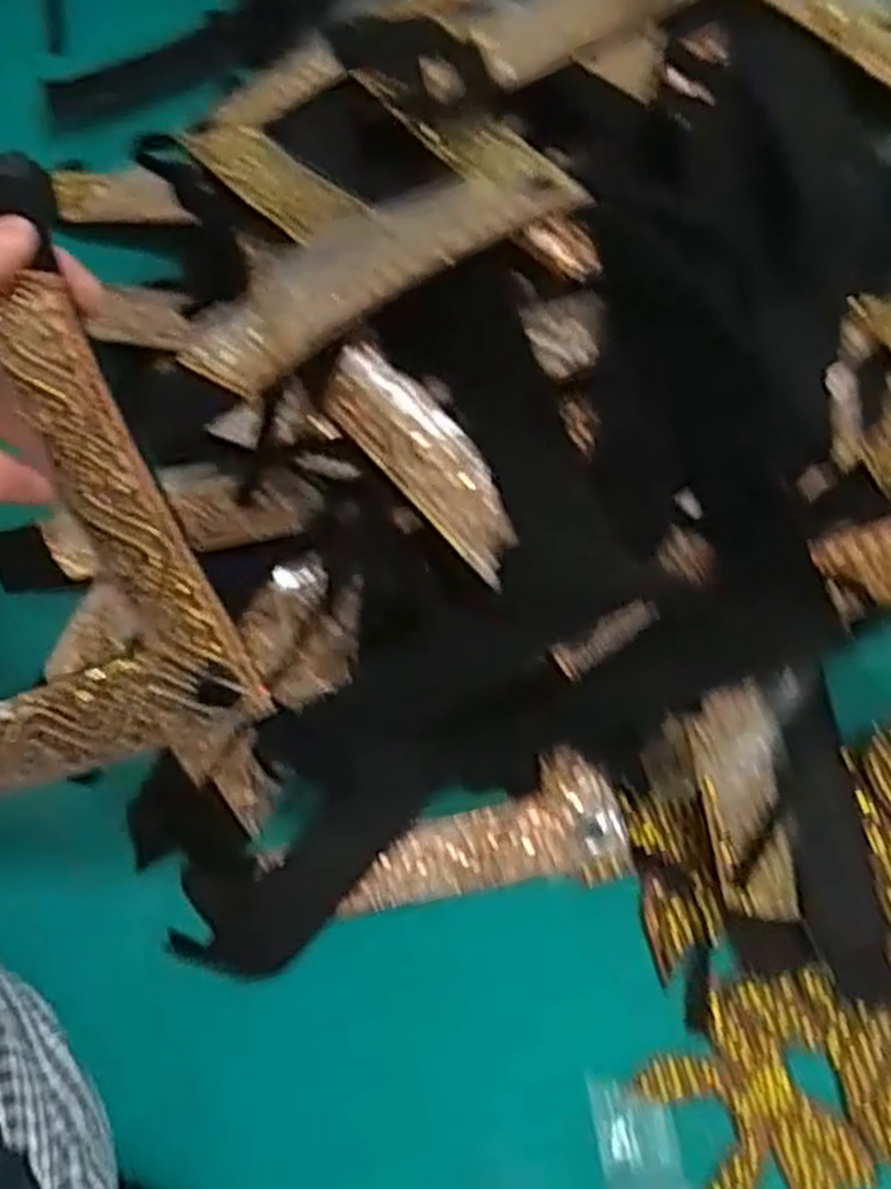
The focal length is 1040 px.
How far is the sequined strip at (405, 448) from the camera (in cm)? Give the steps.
Edges: (335, 361), (510, 546)
Actual size ≈ 9.0 cm
Apparent size = √((510 - 335)² + (546 - 361)²) = 255 px
Distance = focal length · actual size / apparent size = 1040 · 9.0 / 255 = 36.7 cm
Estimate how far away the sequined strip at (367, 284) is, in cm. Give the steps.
Edges: (199, 378), (531, 182)
Actual size ≈ 13.4 cm
Apparent size = √((531 - 199)² + (378 - 182)²) = 386 px
Distance = focal length · actual size / apparent size = 1040 · 13.4 / 386 = 36.1 cm
